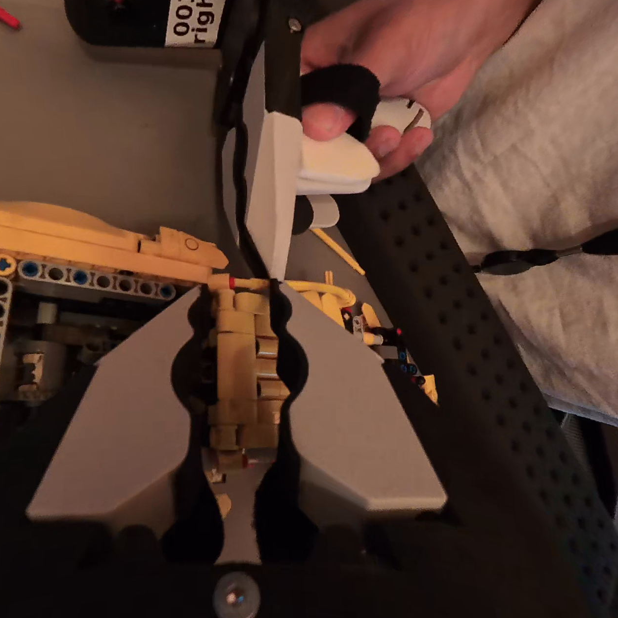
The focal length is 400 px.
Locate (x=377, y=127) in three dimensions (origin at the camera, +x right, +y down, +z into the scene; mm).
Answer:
(33, -95, 221)

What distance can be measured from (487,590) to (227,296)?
11.0 centimetres

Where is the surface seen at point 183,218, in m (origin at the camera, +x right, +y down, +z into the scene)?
(-0.072, -0.051, 0.215)

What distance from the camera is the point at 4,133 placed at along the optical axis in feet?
0.545

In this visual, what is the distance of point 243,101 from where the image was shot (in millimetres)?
186

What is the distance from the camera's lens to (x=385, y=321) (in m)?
0.297

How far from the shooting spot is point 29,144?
0.566ft

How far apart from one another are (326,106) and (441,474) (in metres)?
0.149

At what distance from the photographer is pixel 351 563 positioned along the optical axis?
0.186ft

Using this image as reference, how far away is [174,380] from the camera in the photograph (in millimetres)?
87

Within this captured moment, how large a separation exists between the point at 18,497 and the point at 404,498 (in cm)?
6.4

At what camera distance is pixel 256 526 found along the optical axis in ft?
0.627

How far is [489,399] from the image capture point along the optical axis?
0.313 meters

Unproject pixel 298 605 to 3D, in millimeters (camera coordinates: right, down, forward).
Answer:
(-2, 37, 48)

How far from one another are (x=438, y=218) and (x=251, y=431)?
10.40 inches

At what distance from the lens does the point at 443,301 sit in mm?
312

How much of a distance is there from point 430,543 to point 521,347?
34.0 centimetres

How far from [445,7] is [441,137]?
142 mm
